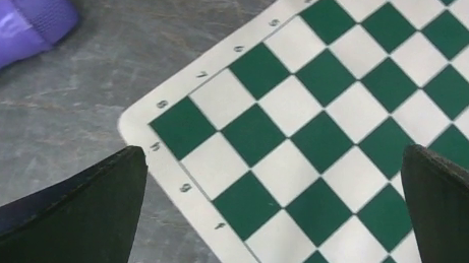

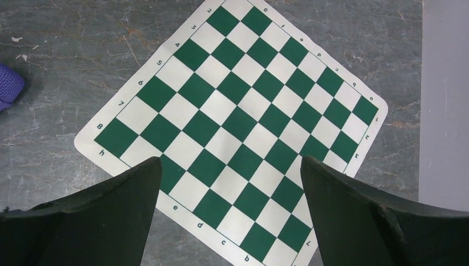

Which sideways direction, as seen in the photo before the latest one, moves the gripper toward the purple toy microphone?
left

